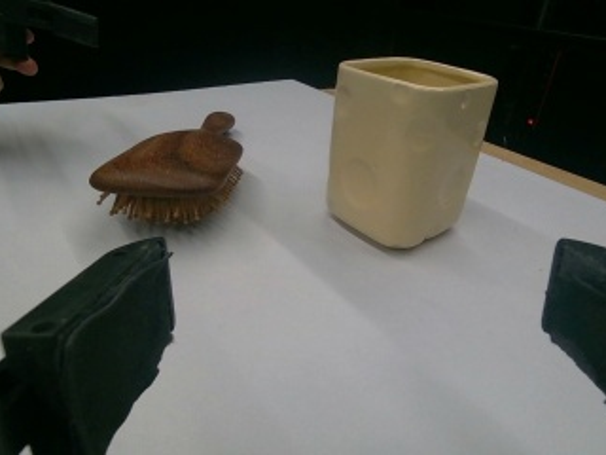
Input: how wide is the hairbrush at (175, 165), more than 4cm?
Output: yep
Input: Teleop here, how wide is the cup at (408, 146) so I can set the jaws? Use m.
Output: 0.098m
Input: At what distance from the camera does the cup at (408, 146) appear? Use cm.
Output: 23.2cm
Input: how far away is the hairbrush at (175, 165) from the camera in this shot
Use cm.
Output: 25.0cm
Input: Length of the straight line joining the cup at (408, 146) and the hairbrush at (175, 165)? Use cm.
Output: 14.0cm
